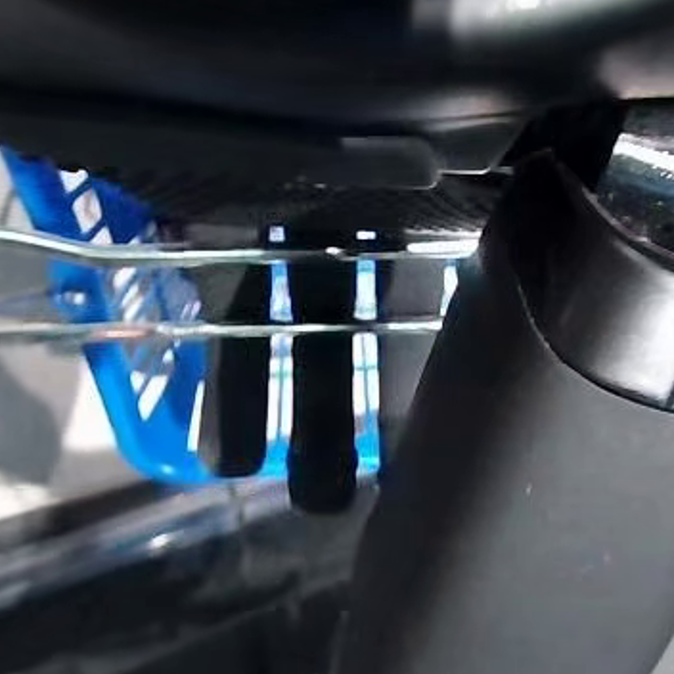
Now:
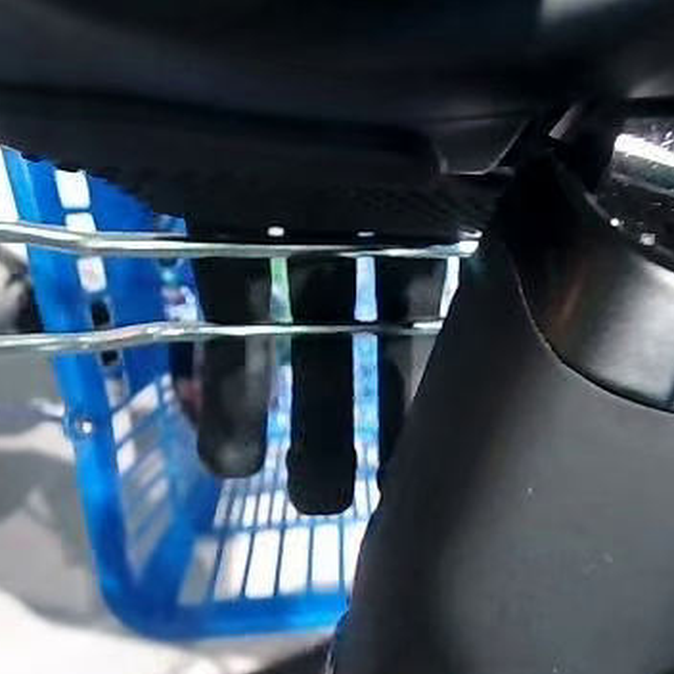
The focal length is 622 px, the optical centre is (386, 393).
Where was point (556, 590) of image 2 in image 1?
moved
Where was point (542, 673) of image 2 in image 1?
moved
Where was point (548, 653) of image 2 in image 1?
moved
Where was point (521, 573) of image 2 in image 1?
moved
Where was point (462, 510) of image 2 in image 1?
on the gripper
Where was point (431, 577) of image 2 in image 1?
on the gripper
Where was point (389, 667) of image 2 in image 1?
on the gripper
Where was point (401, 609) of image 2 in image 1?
on the gripper
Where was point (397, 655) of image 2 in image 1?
on the gripper
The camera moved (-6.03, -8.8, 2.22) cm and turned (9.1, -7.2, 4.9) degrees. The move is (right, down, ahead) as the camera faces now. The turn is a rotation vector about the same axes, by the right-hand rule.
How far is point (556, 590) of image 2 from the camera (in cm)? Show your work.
Match in image 1: it moved, so can't triangulate
Estimated depth: about 7.6 cm
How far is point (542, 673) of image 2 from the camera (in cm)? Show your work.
Match in image 1: it moved, so can't triangulate
Estimated depth: about 8.1 cm
